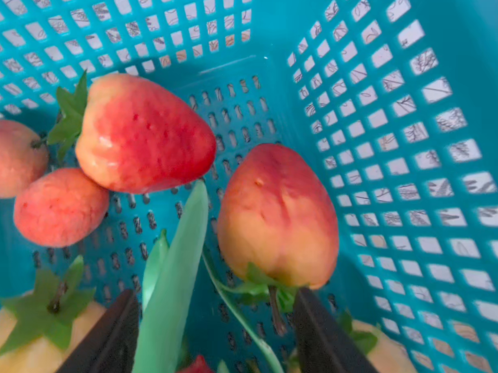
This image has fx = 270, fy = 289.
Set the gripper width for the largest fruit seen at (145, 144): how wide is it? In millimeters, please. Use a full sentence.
For the largest fruit seen at (145, 144), the width is 70 millimetres.
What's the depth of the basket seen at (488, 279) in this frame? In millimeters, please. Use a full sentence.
The camera sees the basket seen at (488, 279) at a depth of 98 millimetres.
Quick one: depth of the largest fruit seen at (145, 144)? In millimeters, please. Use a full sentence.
The largest fruit seen at (145, 144) sits 137 millimetres from the camera.
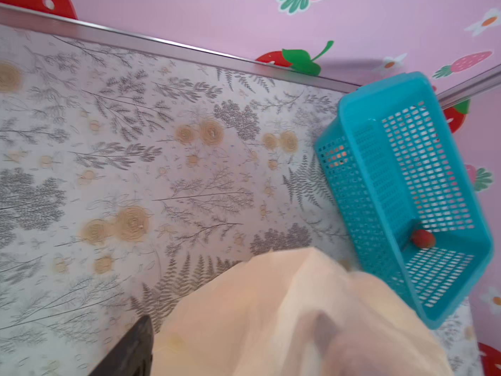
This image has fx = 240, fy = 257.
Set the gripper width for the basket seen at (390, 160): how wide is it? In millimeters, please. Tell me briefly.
For the basket seen at (390, 160), the width is 253 millimetres.
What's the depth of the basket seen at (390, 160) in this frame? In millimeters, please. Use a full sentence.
The camera sees the basket seen at (390, 160) at a depth of 523 millimetres.
